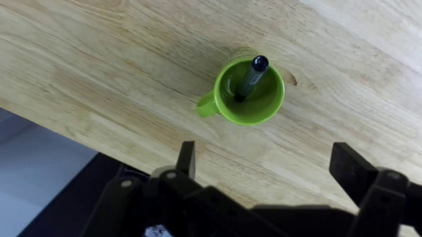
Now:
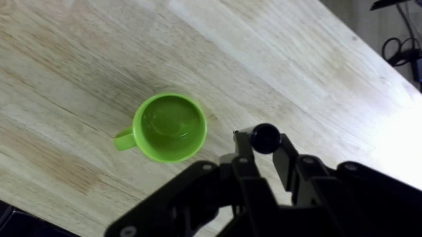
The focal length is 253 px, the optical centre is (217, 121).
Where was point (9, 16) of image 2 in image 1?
[125, 12]
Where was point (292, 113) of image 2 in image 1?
[401, 75]
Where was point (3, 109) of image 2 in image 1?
[128, 94]
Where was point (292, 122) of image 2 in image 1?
[400, 84]
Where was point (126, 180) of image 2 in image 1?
[230, 148]
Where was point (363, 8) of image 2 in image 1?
out of view
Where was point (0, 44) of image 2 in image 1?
[120, 39]
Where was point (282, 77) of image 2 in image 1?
[391, 36]
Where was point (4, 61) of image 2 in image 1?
[125, 53]
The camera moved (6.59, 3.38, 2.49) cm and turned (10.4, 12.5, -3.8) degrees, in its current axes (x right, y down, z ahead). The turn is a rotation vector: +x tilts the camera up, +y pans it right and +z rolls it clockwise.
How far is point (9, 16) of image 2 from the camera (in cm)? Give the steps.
In image 1: (125, 12)
Lens distortion: small
Corrected for the turn = (125, 12) rotated by (-10.4, -12.5, 3.8) degrees = (71, 47)
Shift in x = 71 - 9 = 62 px
Pixels from centre = 71 - 217 = -146 px
Depth = (focal length × move right - pixels from centre × move ahead) / shift = (253 × 6.59 - (-146) × 2.49) / 62 = (1667.27 - (-363.54)) / 62 = 2030.81 / 62 = 32.8 cm
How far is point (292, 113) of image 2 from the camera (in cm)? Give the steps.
In image 1: (401, 75)
Lens distortion: small
Corrected for the turn = (401, 75) rotated by (-10.4, -12.5, 3.8) degrees = (326, 133)
Shift in x = 326 - 292 = 34 px
Pixels from centre = 326 - 217 = 109 px
Depth = (focal length × move right - pixels from centre × move ahead) / shift = (253 × 6.59 - 109 × 2.49) / 34 = (1667.27 - 271.41) / 34 = 1395.86 / 34 = 41.1 cm
